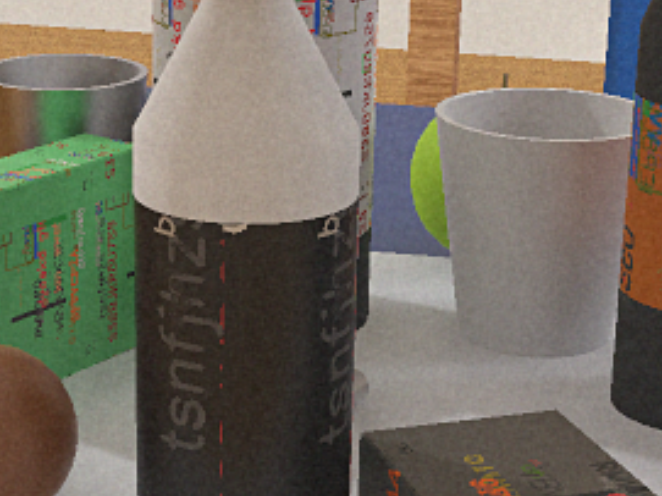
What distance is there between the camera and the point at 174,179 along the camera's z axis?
51.4cm

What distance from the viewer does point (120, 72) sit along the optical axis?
776 millimetres

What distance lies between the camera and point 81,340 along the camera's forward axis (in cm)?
69.9

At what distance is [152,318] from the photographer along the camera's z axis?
1.751 ft

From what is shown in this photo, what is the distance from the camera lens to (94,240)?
0.69 m

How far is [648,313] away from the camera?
0.66 m

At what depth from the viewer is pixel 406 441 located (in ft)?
1.90

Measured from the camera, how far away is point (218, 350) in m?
0.52
